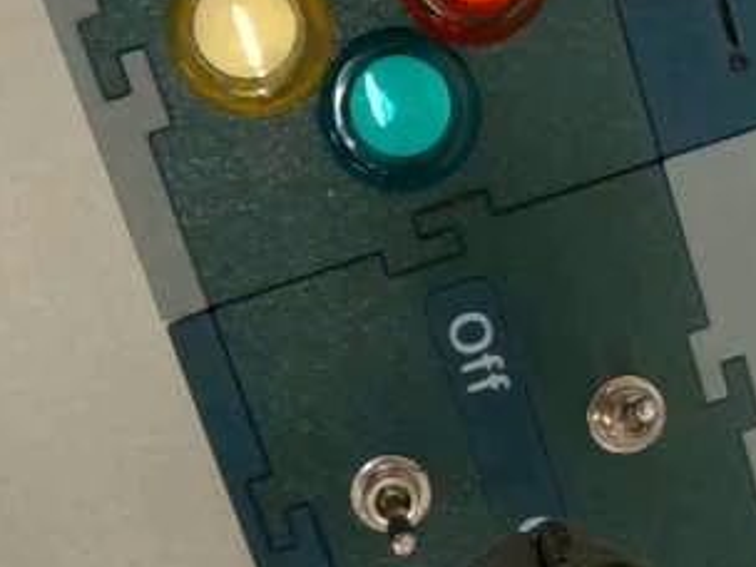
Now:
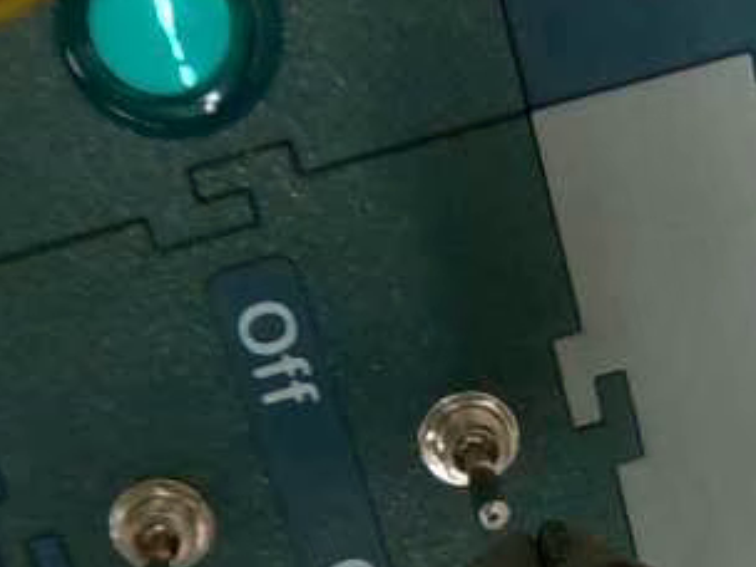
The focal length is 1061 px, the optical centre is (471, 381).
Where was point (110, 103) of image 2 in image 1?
[357, 167]
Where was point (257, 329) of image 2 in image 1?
[463, 334]
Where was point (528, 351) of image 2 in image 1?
[669, 344]
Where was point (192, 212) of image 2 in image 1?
[416, 246]
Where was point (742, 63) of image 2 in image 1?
out of view
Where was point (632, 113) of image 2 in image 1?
[738, 157]
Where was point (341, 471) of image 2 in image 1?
[528, 444]
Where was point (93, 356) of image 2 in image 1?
[339, 360]
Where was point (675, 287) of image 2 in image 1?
out of view
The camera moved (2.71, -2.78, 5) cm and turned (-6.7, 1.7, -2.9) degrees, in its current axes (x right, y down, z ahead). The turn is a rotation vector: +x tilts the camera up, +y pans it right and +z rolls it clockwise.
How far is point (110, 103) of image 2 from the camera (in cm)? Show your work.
Same point in image 1: (357, 167)
Lens distortion: small
With the camera's turn undone = (357, 167) rotated by (6.7, -1.7, 2.9) degrees = (335, 27)
Parallax in x = 335 - 110 = 225 px
Pixels from centre = 335 - 471 = -136 px
Depth = (focal length × move right - pixels from centre × move ahead) / parallax = (1061 × 2.71 - (-136) × 5) / 225 = (2875.31 - (-680)) / 225 = 3555.31 / 225 = 15.8 cm
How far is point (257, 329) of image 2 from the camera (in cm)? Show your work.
Same point in image 1: (463, 334)
Lens distortion: small
With the camera's turn undone = (463, 334) rotated by (6.7, -1.7, 2.9) degrees = (437, 207)
Parallax in x = 437 - 257 = 180 px
Pixels from centre = 437 - 471 = -34 px
Depth = (focal length × move right - pixels from centre × move ahead) / parallax = (1061 × 2.71 - (-34) × 5) / 180 = (2875.31 - (-170)) / 180 = 3045.31 / 180 = 16.9 cm
